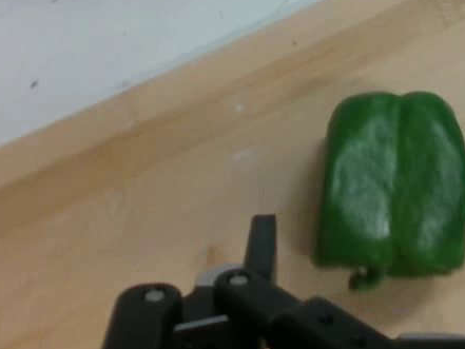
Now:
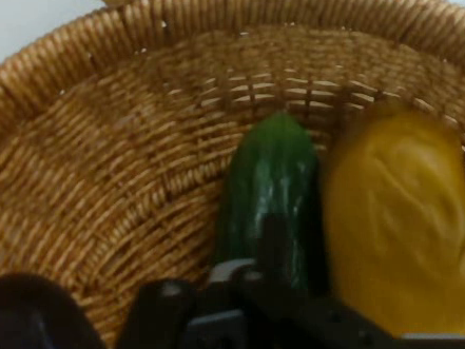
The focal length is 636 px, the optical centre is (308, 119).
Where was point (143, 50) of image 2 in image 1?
out of view
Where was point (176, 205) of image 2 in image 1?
out of view
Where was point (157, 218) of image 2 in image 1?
out of view
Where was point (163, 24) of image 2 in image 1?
out of view
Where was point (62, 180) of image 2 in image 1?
out of view
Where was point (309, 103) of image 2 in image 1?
out of view
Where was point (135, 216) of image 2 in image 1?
out of view
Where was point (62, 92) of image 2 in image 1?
out of view
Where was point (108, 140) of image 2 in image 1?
out of view
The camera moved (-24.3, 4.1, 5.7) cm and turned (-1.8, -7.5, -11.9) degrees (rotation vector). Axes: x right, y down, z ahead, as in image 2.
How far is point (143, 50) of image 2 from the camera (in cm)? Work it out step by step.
In image 1: out of view, so can't triangulate
Depth ~ 21.5 cm
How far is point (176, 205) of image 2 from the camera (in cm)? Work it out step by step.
In image 1: out of view, so can't triangulate
Depth ~ 25.2 cm
